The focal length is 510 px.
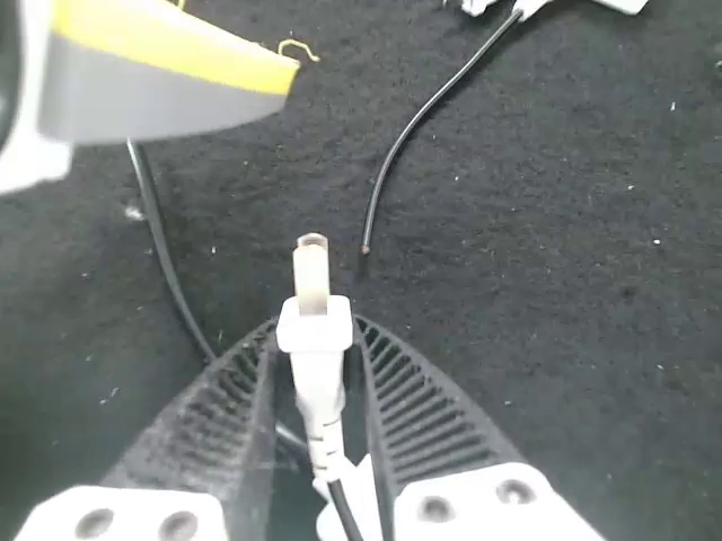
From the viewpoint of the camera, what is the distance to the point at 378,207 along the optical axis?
0.184 metres

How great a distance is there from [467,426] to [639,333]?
0.373ft

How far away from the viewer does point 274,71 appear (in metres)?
0.109

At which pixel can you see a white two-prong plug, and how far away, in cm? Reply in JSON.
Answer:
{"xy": [310, 373], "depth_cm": 11.5}

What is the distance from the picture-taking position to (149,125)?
0.087 m

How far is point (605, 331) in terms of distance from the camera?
0.174 m

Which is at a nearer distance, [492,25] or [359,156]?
[359,156]

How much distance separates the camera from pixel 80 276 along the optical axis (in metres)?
0.169

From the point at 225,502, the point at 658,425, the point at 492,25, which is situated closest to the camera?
the point at 225,502

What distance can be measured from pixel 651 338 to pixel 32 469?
0.199 m

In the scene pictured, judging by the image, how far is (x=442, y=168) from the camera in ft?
0.625

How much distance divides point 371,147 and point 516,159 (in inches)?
2.16

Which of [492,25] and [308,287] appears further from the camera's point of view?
[492,25]

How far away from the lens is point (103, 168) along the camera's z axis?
0.181m

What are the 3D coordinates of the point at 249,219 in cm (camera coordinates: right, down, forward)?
(-3.6, -1.5, 17.8)

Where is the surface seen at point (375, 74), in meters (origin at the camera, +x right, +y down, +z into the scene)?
(0.008, -0.074, 0.202)

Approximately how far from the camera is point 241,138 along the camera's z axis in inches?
7.42
